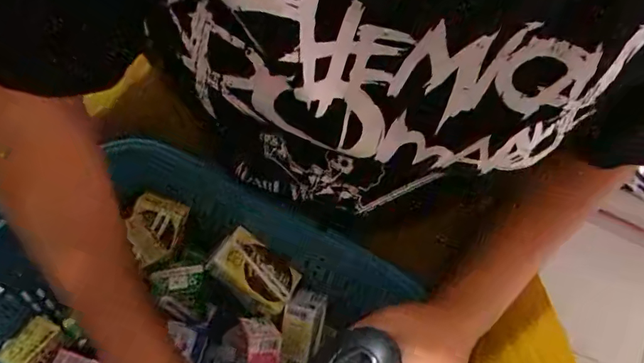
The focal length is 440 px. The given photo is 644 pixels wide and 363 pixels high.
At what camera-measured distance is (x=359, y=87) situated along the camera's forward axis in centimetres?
24.5

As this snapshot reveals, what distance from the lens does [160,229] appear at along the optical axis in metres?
0.458

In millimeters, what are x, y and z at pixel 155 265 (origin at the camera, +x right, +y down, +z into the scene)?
(-169, 85, 450)

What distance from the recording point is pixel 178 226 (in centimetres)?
46.6

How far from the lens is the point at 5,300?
40.4 centimetres

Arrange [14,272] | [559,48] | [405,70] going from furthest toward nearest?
[14,272] → [405,70] → [559,48]

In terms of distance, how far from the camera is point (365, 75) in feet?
0.789

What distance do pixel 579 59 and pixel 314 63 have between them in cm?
12.4

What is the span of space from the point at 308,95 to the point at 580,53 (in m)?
0.131

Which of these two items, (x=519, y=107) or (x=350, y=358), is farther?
(x=350, y=358)

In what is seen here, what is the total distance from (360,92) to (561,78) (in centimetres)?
9.9

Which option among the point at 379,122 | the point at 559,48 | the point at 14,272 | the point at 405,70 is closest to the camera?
the point at 559,48

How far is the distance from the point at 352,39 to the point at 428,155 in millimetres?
83

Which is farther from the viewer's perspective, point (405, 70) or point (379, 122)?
point (379, 122)

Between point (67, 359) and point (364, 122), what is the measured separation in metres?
0.386

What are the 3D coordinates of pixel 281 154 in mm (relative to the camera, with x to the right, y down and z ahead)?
(-32, -22, 354)

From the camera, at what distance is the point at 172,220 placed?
18.28 inches

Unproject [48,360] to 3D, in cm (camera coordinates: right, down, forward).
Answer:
(-26.7, 17.5, 43.3)

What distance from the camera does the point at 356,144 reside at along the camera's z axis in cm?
27.0

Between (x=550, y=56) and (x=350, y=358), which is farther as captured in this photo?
(x=350, y=358)

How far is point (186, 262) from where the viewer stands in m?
0.461

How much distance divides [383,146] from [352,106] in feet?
0.107

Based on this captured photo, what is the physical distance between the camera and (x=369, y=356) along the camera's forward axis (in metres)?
0.265
